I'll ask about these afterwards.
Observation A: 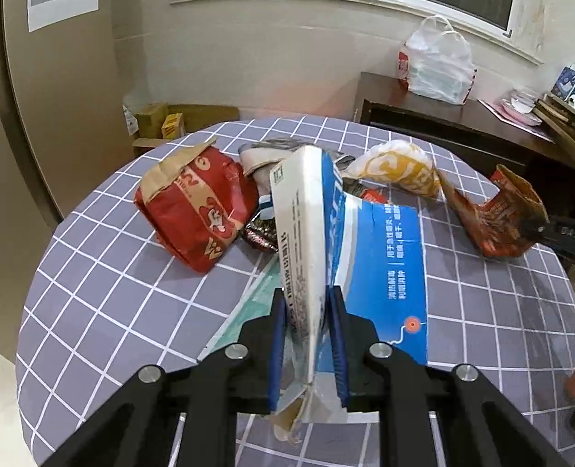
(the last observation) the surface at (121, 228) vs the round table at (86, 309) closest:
the round table at (86, 309)
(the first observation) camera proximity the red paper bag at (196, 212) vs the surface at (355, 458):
the surface at (355, 458)
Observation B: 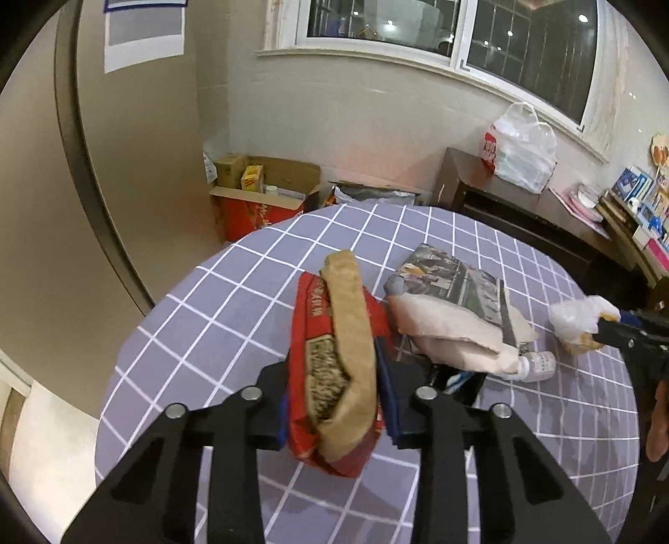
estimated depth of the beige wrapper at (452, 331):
130 mm
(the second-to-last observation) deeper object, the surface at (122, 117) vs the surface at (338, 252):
the surface at (122, 117)
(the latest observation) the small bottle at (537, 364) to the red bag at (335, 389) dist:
169 mm
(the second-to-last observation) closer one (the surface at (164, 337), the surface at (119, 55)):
the surface at (164, 337)
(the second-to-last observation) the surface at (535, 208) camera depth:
171 mm
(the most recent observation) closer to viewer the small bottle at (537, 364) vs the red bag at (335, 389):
the red bag
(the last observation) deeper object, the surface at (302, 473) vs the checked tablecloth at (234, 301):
the checked tablecloth at (234, 301)
